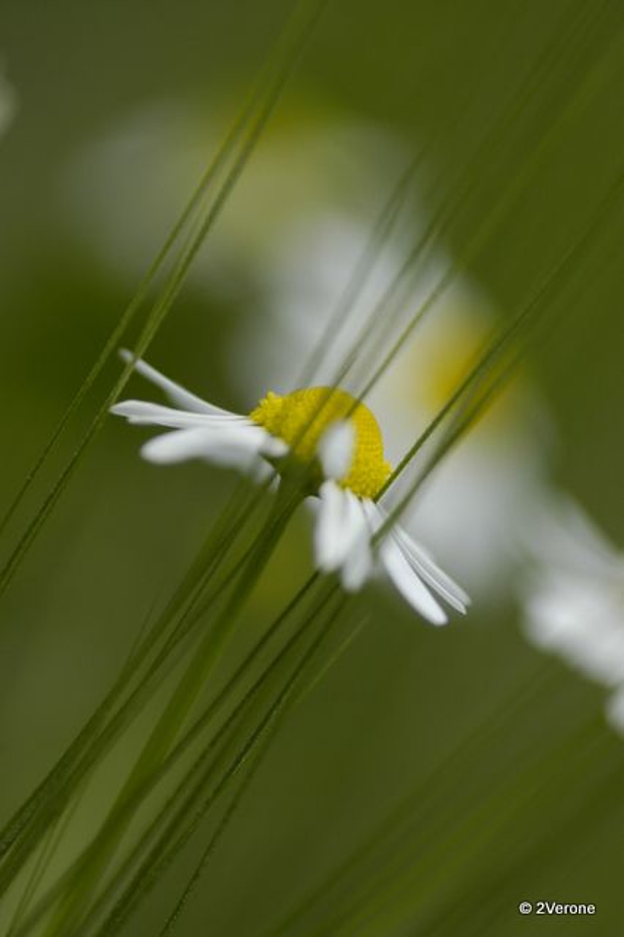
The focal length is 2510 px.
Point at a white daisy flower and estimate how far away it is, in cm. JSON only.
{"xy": [325, 466], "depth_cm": 12.3}
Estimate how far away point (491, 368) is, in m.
0.118
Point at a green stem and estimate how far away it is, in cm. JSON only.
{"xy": [164, 729], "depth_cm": 11.2}
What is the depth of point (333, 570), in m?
0.119
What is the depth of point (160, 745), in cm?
11.2
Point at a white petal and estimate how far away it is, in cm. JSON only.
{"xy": [172, 416], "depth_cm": 13.4}
